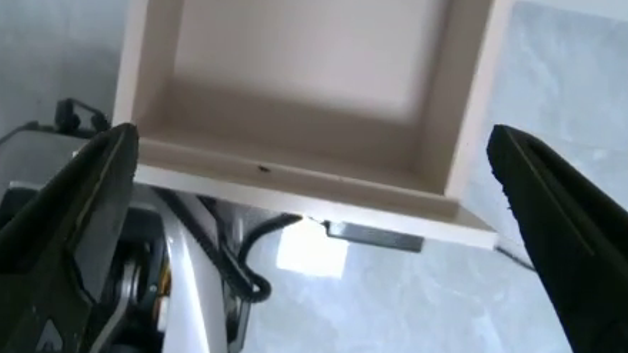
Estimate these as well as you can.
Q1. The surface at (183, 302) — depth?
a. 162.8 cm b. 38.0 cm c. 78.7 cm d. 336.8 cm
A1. c

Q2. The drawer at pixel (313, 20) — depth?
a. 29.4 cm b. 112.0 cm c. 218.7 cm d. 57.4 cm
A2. d

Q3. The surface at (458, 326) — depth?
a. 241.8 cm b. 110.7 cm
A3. b

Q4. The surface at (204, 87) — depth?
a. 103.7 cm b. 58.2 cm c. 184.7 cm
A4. b

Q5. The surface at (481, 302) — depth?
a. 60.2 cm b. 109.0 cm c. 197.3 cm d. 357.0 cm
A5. b

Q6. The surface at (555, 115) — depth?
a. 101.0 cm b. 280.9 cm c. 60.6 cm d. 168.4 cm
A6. a

